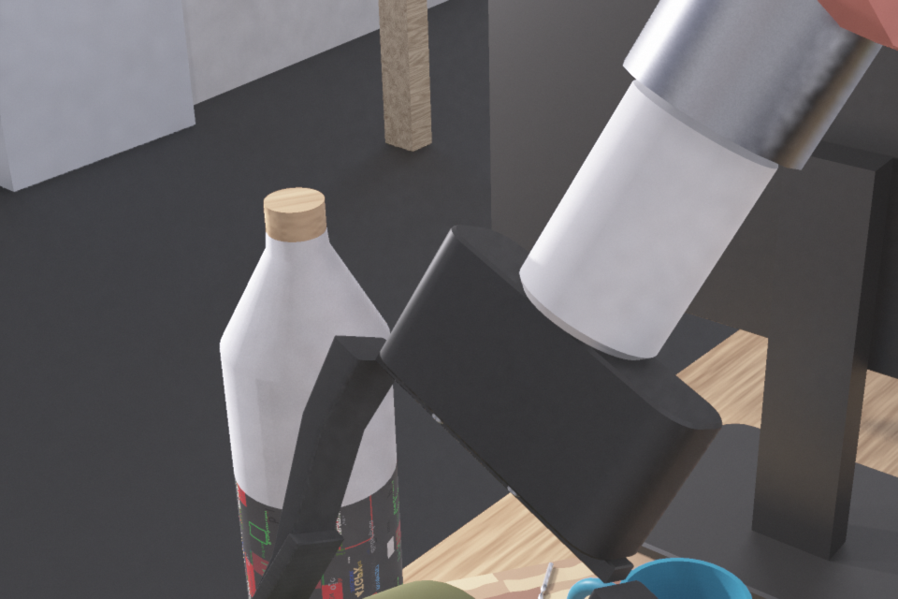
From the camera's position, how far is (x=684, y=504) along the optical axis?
997mm

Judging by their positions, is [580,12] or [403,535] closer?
[580,12]

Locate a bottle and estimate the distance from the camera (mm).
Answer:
[278,390], 725 mm

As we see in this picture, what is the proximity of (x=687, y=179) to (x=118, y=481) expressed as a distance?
2.326 meters

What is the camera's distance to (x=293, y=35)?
4532 millimetres

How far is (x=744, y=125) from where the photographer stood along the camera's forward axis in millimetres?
374

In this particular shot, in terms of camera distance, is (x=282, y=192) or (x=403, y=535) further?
(x=403, y=535)

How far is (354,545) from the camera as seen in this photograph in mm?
775

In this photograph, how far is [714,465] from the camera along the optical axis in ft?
3.403

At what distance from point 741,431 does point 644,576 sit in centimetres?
26.8

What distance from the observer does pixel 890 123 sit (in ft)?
2.708

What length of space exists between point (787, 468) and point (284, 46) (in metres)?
3.760

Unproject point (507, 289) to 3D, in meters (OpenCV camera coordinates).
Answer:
(0.017, -0.003, 0.419)

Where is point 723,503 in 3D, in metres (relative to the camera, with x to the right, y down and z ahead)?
(0.187, 0.138, 0.998)

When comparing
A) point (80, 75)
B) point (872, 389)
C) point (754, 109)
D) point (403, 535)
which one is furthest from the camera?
point (80, 75)

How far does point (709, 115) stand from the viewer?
0.373 m

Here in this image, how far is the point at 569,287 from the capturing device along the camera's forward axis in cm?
39.9

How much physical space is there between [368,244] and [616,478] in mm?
3032
